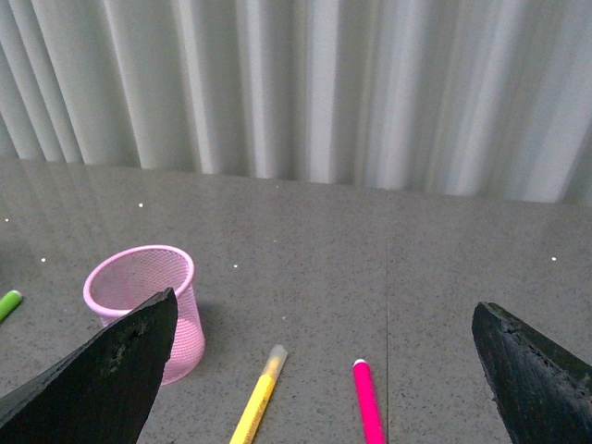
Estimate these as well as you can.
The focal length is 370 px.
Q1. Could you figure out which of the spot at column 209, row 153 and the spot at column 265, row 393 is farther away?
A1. The spot at column 209, row 153, I'd say.

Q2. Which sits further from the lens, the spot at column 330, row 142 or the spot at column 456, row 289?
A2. The spot at column 330, row 142.

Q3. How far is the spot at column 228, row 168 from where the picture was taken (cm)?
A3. Close to 74.6 centimeters.

